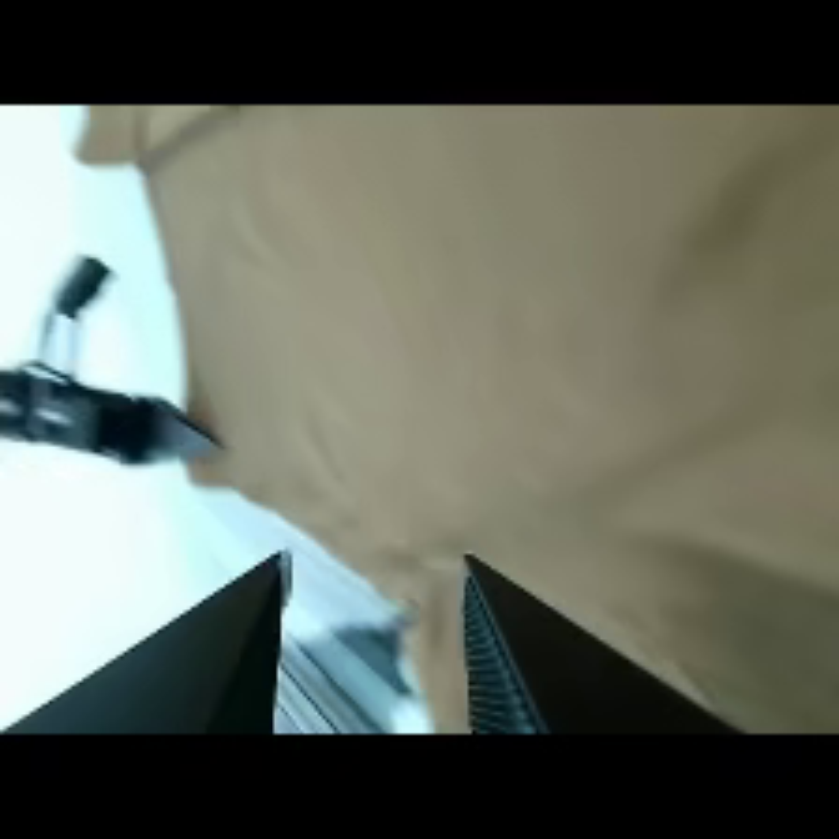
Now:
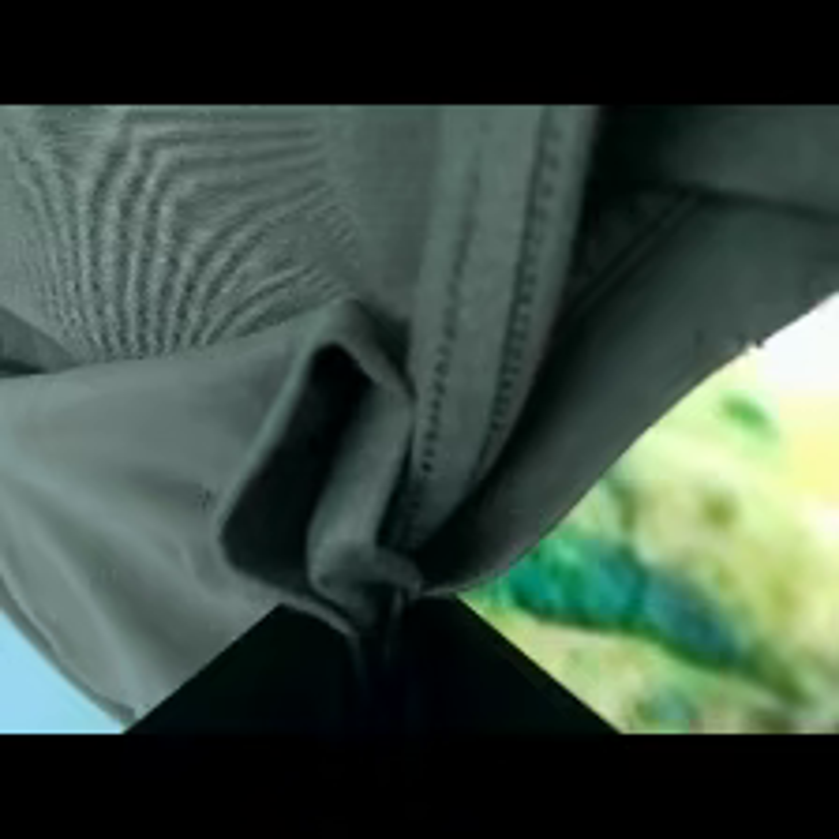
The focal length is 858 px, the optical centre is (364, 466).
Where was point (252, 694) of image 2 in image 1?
on the gripper
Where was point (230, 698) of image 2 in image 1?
on the gripper
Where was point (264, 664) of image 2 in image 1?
on the gripper
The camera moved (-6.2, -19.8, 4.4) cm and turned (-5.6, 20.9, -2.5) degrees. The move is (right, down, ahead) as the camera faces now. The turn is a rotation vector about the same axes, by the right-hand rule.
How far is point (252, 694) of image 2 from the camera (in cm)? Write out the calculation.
Same point in image 1: it moves with the camera, so can't triangulate
Depth ≈ 13.0 cm
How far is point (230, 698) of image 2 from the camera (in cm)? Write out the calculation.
Same point in image 1: it moves with the camera, so can't triangulate
Depth ≈ 13.0 cm
